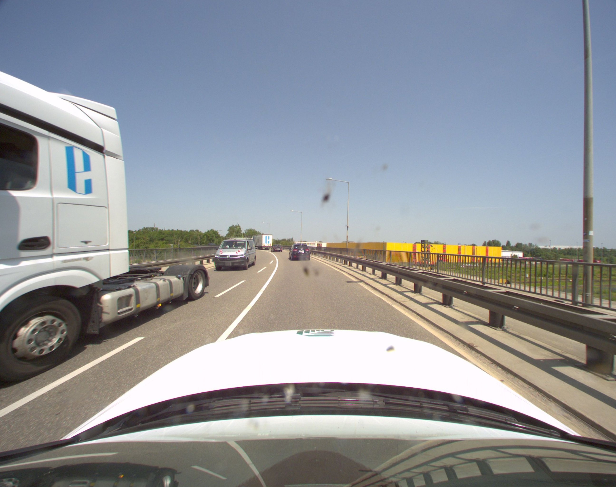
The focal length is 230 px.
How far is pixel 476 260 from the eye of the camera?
25.8ft

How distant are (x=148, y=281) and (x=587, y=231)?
31.1 ft

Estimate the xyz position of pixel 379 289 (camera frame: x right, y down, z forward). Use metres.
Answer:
(2.10, 1.45, 7.21)

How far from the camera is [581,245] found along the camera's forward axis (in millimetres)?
5187

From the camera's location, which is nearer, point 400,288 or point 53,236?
point 53,236

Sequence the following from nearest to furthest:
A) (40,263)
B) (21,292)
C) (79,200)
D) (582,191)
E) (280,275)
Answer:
1. (21,292)
2. (40,263)
3. (79,200)
4. (582,191)
5. (280,275)

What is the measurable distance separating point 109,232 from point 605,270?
9052 mm

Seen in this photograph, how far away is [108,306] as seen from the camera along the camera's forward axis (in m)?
3.65

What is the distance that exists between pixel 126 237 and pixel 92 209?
29.3 inches

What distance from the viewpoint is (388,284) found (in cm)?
782

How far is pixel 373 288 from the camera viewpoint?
7.64m

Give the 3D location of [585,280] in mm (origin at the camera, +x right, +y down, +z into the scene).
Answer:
(5869, 811, 4955)

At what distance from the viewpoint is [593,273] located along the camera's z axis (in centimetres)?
482

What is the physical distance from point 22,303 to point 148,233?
83.8 inches

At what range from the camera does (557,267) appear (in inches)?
216

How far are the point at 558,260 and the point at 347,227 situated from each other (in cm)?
2092

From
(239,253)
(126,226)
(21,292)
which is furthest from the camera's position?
(239,253)

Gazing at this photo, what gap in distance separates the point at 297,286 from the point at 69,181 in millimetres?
6141

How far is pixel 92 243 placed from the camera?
135 inches

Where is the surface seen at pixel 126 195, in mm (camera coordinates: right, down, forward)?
(-3264, -801, 4049)

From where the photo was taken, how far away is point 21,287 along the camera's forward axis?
2555 millimetres

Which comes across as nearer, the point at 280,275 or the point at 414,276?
the point at 414,276

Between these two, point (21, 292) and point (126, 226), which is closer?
point (21, 292)
